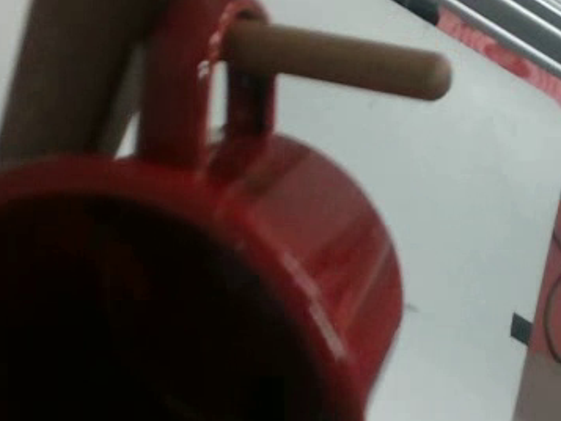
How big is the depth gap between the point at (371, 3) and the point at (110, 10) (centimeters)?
48.4

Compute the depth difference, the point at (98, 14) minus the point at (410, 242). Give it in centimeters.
-37.3

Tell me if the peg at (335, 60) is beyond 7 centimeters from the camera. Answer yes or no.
Yes

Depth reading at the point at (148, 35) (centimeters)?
19.1

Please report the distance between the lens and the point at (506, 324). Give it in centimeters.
55.3

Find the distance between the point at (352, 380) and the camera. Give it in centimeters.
16.0

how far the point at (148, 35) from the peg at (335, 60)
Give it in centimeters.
4.1

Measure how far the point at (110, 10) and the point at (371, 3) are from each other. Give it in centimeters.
50.5

